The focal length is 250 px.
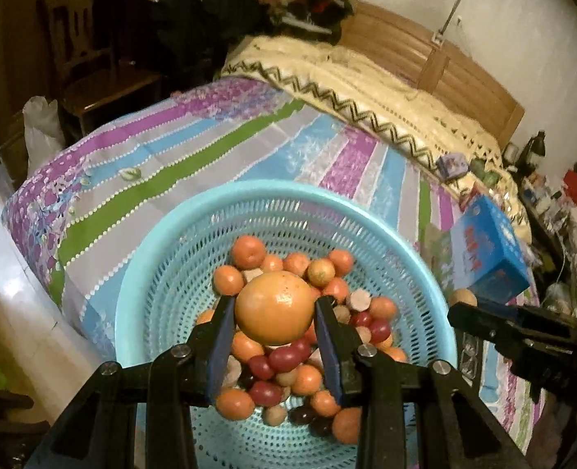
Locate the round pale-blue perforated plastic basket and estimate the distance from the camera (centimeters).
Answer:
(147, 295), 18.2 centimeters

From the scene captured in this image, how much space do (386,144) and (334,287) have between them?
61.3cm

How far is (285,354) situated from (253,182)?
0.640 ft

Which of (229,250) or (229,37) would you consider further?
(229,37)

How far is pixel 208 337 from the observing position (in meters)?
0.08

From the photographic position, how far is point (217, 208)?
268 millimetres

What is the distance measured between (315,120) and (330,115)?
0.328ft

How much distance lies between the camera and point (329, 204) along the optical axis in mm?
330

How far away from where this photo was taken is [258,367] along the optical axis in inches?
8.84

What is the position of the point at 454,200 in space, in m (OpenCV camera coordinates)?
(0.552, -0.114, 0.704)

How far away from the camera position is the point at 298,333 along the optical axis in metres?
0.11

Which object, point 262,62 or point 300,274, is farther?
point 262,62

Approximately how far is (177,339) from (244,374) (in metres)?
0.08

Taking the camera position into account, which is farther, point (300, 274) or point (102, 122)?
point (102, 122)

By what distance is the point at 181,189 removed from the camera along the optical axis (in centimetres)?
37.9

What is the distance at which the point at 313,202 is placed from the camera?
1.073 feet

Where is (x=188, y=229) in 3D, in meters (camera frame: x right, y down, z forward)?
(-0.101, -0.005, 0.241)

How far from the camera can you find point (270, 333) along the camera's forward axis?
10.6cm
